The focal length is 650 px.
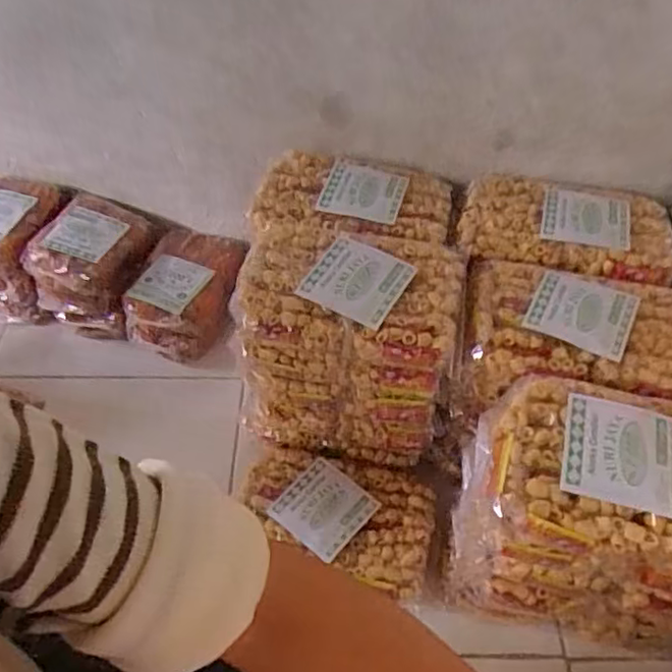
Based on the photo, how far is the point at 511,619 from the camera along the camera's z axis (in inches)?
28.26

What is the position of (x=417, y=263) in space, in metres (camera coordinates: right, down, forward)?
(0.091, -0.081, 0.719)

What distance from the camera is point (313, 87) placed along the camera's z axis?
85.3cm

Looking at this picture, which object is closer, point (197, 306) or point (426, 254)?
point (426, 254)

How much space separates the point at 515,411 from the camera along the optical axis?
0.60 metres

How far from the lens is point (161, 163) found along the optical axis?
3.179 feet

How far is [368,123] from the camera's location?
861mm

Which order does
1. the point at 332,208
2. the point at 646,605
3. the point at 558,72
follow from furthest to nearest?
1. the point at 332,208
2. the point at 558,72
3. the point at 646,605

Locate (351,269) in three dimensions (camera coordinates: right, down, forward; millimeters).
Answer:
(17, -74, 714)

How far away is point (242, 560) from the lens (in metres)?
0.28

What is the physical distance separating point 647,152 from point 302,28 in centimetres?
46.9

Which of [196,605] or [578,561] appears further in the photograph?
[578,561]

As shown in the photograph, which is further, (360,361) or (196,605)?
(360,361)

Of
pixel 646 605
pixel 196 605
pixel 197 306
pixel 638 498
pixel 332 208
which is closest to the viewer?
pixel 196 605

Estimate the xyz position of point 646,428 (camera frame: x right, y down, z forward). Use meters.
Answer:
(0.278, 0.083, 0.578)

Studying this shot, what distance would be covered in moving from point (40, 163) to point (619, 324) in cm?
88.7

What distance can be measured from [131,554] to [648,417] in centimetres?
49.1

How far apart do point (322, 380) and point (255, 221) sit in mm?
221

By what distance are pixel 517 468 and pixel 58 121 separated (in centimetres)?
82.2

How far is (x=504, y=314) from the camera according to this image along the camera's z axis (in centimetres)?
68.9

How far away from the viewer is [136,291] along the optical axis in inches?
37.80

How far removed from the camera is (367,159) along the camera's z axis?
89.1 centimetres

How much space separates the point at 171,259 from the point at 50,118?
269 mm
